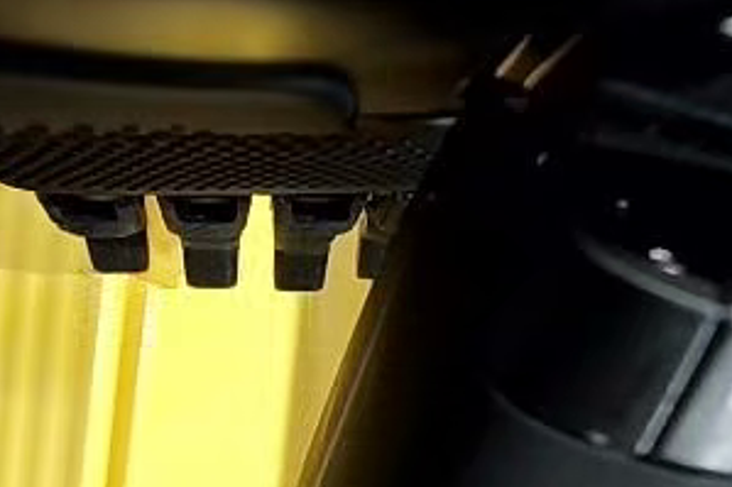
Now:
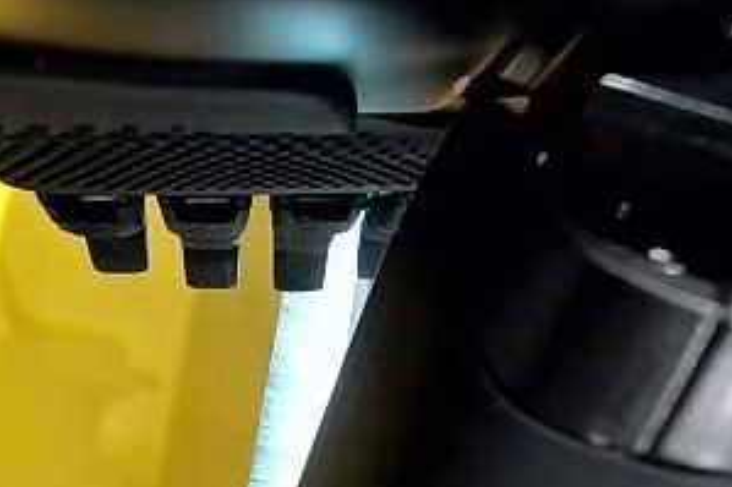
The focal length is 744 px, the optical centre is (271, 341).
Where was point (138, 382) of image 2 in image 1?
out of view
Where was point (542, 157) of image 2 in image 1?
on the gripper
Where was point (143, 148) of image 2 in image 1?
on the gripper
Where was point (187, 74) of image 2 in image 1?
on the gripper
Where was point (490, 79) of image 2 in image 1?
on the gripper
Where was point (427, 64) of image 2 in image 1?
on the gripper
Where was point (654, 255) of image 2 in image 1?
on the gripper
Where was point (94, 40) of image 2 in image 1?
on the gripper
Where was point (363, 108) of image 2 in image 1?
on the gripper
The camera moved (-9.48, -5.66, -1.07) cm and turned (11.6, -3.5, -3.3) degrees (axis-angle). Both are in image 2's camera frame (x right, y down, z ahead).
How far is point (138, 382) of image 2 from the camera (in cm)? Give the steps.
Match in image 1: out of view, so can't triangulate
Depth ≈ 66.4 cm
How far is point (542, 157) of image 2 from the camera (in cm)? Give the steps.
Match in image 1: it moves with the camera, so can't triangulate
Depth ≈ 6.0 cm
